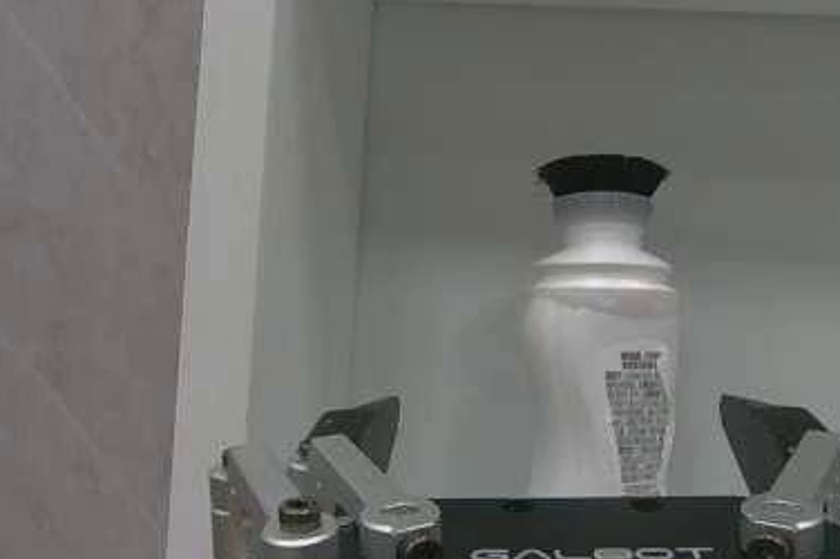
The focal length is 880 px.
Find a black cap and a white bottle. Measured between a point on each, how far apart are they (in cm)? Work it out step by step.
Black cap: pixel (566, 175), depth: about 22.0 cm
White bottle: pixel (599, 320), depth: about 20.6 cm
Offset across the image: about 3.6 cm
Depth offset = 22.0 - 20.6 = 1.4 cm
Total distance = sqrt(offset across the image^2 + depth offset^2) = sqrt(3.6^2 + 1.4^2) = 3.9 cm
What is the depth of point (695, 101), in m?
0.282
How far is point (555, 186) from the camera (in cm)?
22.3
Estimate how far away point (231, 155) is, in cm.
19.1
